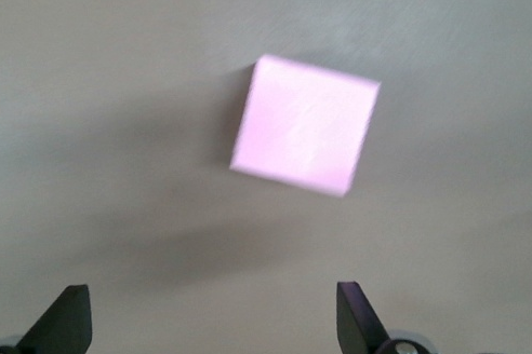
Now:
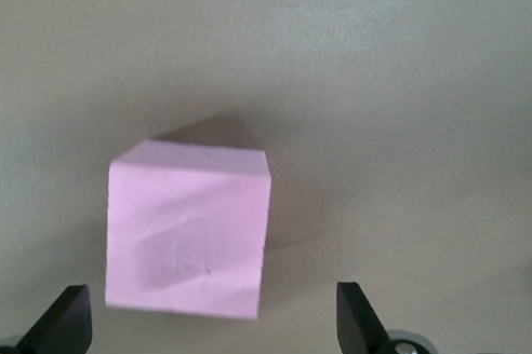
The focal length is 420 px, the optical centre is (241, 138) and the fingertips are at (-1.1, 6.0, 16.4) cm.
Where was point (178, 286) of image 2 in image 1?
[291, 159]
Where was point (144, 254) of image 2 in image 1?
[270, 130]
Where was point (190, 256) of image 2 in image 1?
[305, 137]
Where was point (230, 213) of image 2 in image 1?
[341, 110]
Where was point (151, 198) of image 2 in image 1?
[285, 88]
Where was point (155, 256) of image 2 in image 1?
[278, 133]
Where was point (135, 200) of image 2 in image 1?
[272, 88]
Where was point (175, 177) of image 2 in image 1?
[305, 77]
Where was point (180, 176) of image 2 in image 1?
[308, 76]
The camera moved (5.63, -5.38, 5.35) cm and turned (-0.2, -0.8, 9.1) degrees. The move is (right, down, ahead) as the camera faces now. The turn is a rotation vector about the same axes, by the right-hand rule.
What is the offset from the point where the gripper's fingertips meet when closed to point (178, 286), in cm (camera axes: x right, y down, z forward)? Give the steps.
In image 1: (291, 159)
Lens distortion: small
With the camera's turn undone = (291, 159) rotated by (0.2, 0.8, -9.1) degrees = (300, 149)
Shift in y = 149 - 286 = -137 px
Pixels from centre = 149 - 138 = 11 px
Depth = (focal length * move down - pixels from centre * move ahead) / shift = (420 * (-5.38) - 11 * 5.35) / (-137) = (-2259.6 - 58.85) / (-137) = -2318.45 / (-137) = 16.9 cm
Right of the camera = (x - centre x) * depth / focal length = (178 - 241) * 16.9 / 420 = -2.5 cm
Down from the camera = (y - centre y) * depth / focal length = (286 - 138) * 16.9 / 420 = 6.0 cm
From the fingertips = (right, down, depth) - fingertips = (-2.5, 6.0, 16.9) - (-1.1, 6.0, 16.4) = (-1.4, 0.0, 0.5) cm
Would closing now pinch that exact spot? maybe
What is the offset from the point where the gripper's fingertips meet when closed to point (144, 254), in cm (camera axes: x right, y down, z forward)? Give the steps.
In image 1: (270, 130)
Lens distortion: small
With the camera's turn undone = (270, 130) rotated by (0.2, 0.8, -9.1) degrees = (274, 124)
Shift in x = 274 - 144 = 130 px
Pixels from centre = 274 - 241 = 33 px
Depth = (focal length * move right - pixels from centre * move ahead) / shift = (420 * 5.63 - 33 * 5.35) / 130 = (2364.6 - 176.55) / 130 = 2188.05 / 130 = 16.8 cm
Right of the camera = (x - centre x) * depth / focal length = (144 - 241) * 16.8 / 420 = -3.9 cm
Down from the camera = (y - centre y) * depth / focal length = (254 - 138) * 16.8 / 420 = 4.6 cm
From the fingertips = (right, down, depth) - fingertips = (-3.9, 4.6, 16.8) - (-1.1, 6.0, 16.4) = (-2.8, -1.4, 0.4) cm
Would closing now pinch that exact spot? maybe
